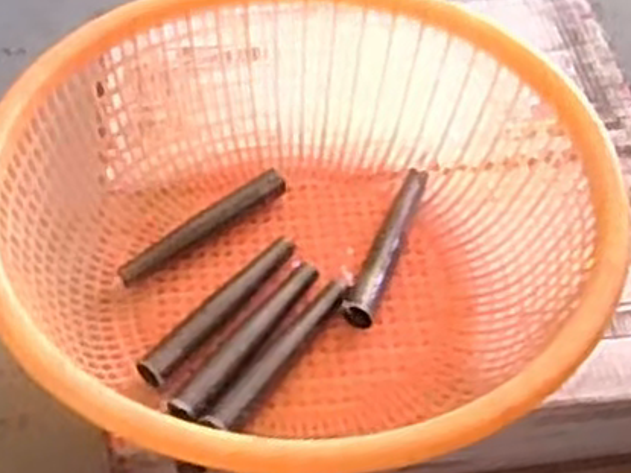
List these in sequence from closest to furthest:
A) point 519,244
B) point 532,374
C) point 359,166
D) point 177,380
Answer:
point 532,374 < point 177,380 < point 519,244 < point 359,166

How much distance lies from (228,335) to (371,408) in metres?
0.108

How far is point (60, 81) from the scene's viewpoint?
2.405 feet

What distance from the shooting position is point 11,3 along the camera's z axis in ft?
4.546

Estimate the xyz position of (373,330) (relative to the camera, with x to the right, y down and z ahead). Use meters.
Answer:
(0.040, 0.066, 0.741)

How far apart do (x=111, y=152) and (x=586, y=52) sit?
0.427m

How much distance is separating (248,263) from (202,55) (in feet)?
0.571

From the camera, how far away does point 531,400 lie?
57.4 cm

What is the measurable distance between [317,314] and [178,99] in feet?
0.698

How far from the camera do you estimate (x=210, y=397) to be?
0.684 metres

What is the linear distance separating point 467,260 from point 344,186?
0.377 feet

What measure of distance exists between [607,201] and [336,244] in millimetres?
203

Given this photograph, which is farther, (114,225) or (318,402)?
(114,225)

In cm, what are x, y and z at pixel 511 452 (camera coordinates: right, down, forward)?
(13.3, 14.7, 72.4)

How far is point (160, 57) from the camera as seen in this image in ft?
2.657

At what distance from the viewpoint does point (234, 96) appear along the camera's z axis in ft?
2.759

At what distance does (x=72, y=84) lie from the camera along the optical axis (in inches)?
29.28

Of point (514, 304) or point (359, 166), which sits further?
point (359, 166)

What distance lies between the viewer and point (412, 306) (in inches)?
29.87

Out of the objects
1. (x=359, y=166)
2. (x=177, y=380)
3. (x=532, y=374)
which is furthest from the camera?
(x=359, y=166)

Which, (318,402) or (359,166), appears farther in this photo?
(359,166)

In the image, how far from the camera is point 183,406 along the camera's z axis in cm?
67.9

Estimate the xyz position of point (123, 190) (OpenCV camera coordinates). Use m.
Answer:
(-0.145, -0.034, 0.799)
